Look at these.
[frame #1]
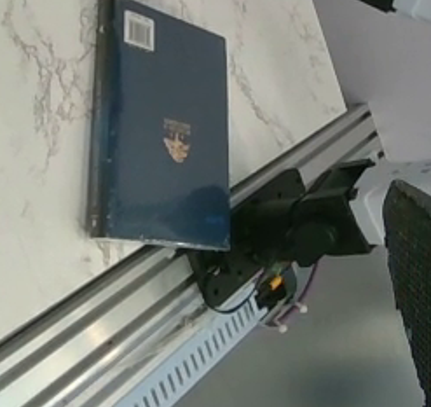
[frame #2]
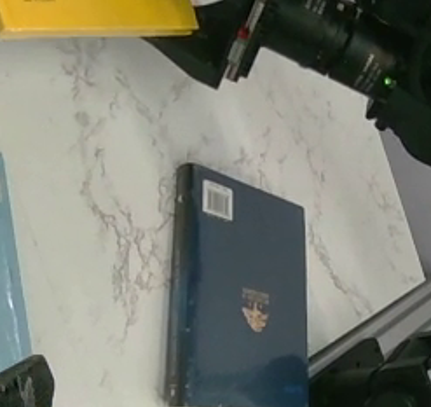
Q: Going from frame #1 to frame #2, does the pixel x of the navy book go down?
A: no
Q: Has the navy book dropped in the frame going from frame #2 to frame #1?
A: no
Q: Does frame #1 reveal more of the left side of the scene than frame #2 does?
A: no
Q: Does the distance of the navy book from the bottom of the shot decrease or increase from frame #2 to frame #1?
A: increase
